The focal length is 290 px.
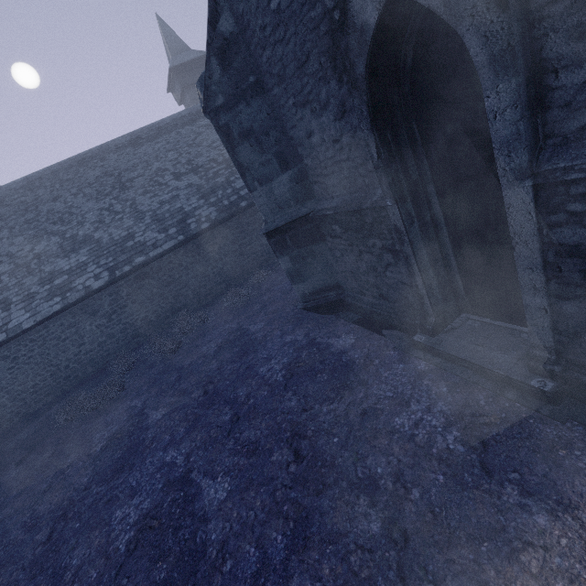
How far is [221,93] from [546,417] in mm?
6807

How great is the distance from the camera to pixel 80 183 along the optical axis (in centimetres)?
1477

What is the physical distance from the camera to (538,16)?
6.74 feet

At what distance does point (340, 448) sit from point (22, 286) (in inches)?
555

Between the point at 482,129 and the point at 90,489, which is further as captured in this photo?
the point at 90,489

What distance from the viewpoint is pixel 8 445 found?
9.59 meters

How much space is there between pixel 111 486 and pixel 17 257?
12.0 meters

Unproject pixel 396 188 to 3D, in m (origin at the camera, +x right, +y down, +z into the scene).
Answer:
(1.34, -1.36, 3.79)

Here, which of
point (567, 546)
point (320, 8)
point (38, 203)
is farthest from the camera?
point (38, 203)

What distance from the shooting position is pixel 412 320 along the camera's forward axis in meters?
4.80

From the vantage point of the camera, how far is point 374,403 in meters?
4.27

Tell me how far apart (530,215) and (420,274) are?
1701 mm

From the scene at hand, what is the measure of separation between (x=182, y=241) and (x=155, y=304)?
298 cm

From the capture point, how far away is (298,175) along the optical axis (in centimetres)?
579

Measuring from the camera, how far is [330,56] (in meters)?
3.68

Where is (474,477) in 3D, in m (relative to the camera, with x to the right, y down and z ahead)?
(1.81, 1.84, 2.92)

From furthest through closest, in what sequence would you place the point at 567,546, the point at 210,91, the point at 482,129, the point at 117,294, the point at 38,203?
1. the point at 38,203
2. the point at 117,294
3. the point at 210,91
4. the point at 482,129
5. the point at 567,546

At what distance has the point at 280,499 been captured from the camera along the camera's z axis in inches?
144

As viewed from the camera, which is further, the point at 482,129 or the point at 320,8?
the point at 320,8

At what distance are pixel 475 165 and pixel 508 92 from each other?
1.11 m

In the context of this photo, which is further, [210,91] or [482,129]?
[210,91]

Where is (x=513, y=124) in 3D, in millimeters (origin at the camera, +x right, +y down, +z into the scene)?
(1754, -1346, 2334)

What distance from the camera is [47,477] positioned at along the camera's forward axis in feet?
22.1
